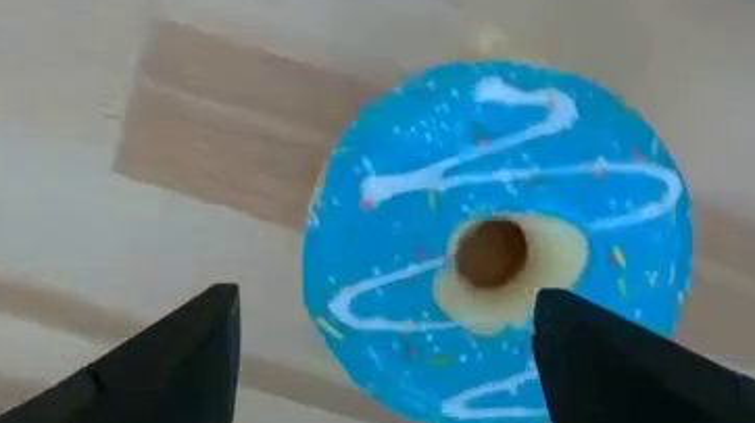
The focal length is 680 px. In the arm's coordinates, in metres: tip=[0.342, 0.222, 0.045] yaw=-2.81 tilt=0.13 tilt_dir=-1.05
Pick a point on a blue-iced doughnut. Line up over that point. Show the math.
Blue-iced doughnut: pixel (497, 246)
Where the gripper would land: (382, 258)
Error right in the picture ≈ 0.027 m
Error up in the picture ≈ -0.002 m
Picture right, in the arm's axes = (cos(yaw), sin(yaw)) = (cos(-2.81), sin(-2.81)) = (-0.946, -0.326)
Picture up, in the arm's axes = (-sin(yaw), cos(yaw)) = (0.326, -0.946)
Move = error right × picture right + error up × picture up = 0.027 × (-0.946, -0.326) + (-0.002) × (0.326, -0.946) = (-0.026, -0.007) m
Target = tip + move = (0.342, 0.222) + (-0.026, -0.007) = (0.316, 0.215) m
Distance to move = √((-0.026)² + (-0.007)²) = 0.027 m
Already lined up (within 0.02 m)? 0.027 ≥ 0.02, so no
